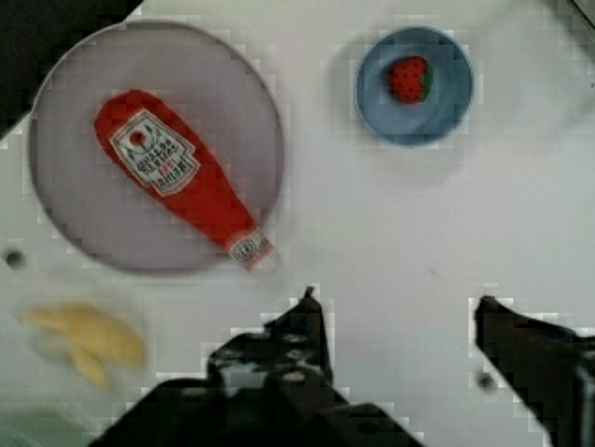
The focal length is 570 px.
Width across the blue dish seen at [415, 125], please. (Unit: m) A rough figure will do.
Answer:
0.11
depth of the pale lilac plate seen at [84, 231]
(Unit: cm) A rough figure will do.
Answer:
54
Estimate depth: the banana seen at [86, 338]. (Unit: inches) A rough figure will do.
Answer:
21
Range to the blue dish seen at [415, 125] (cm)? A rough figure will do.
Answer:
54
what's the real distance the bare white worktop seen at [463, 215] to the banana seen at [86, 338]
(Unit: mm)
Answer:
383
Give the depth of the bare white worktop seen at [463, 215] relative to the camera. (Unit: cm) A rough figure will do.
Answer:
57
